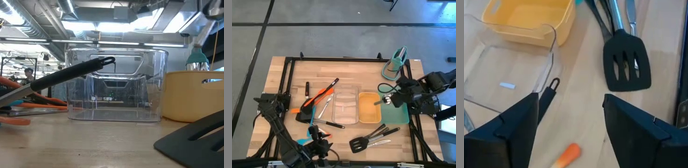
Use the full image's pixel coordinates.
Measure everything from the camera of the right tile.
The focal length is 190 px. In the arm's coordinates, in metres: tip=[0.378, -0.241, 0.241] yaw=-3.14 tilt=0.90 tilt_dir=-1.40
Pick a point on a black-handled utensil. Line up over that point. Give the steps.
Black-handled utensil: at (546, 96)
Where the gripper would land: (590, 151)
Error right in the picture ≈ -0.055 m
Error up in the picture ≈ 0.072 m
Picture right, in the arm's axes = (cos(yaw), sin(yaw)) = (cos(-3.14), sin(-3.14)) = (-1.000, -0.002)
Picture up, in the arm's axes = (-sin(yaw), cos(yaw)) = (0.002, -1.000)
Move = error right * picture right + error up * picture up = -0.055 * (-1.000, -0.002) + 0.072 * (0.002, -1.000) = (0.055, -0.072) m
Target = tip + move = (0.378, -0.241) + (0.055, -0.072) = (0.433, -0.313) m
Length of the move = sqrt(0.055^2 + (-0.072)^2) = 0.091 m
Already lined up (within 0.02 m)? 0.091 >= 0.02, so no
